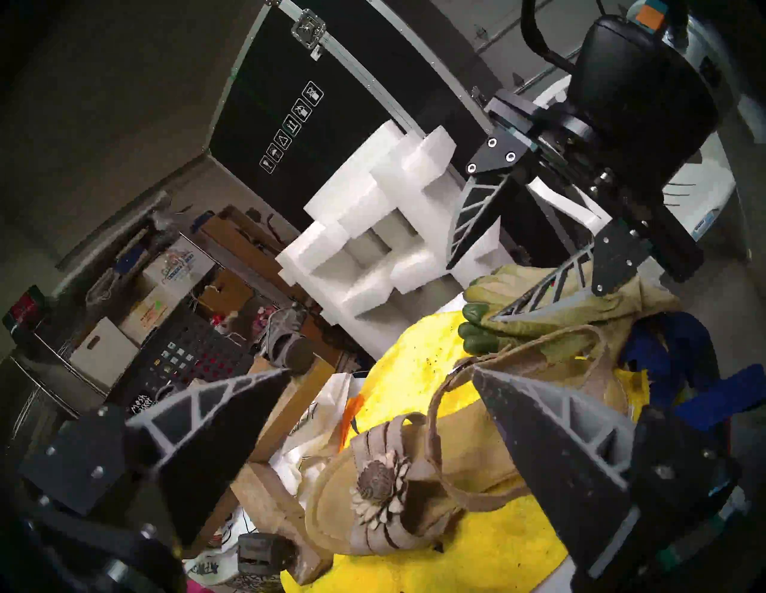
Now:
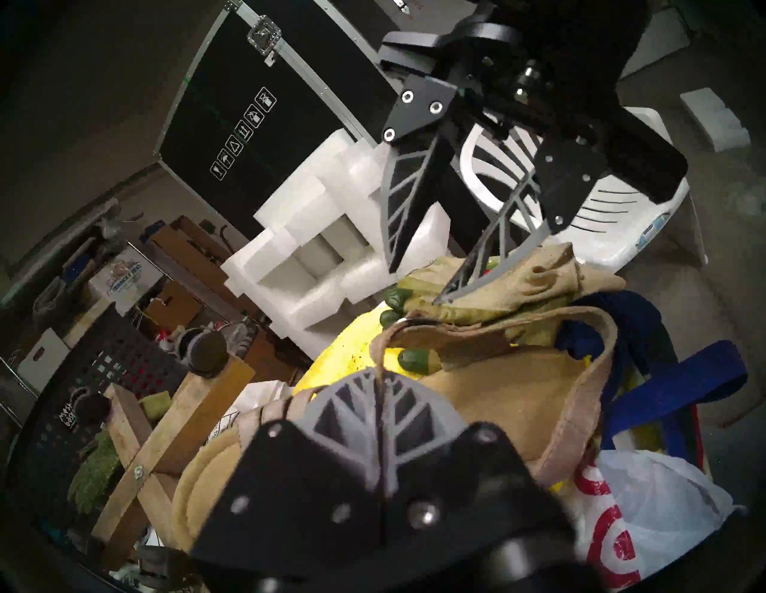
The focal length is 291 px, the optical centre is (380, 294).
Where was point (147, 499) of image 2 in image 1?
[241, 486]
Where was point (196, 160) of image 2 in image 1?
[246, 155]
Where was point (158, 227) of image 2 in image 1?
[207, 217]
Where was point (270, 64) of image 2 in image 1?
[315, 57]
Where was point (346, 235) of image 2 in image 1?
[395, 225]
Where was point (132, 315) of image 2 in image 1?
[187, 301]
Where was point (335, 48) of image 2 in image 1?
[382, 39]
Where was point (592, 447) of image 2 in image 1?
hidden
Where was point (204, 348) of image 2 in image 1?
[298, 352]
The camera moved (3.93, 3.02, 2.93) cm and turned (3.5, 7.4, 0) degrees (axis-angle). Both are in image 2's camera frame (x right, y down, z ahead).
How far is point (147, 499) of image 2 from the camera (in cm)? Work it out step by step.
In image 1: (241, 486)
Lens distortion: too large to triangulate
Depth ~ 22.9 cm
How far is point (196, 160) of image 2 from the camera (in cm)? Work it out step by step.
In image 1: (246, 155)
Lens distortion: too large to triangulate
Depth ~ 117.6 cm
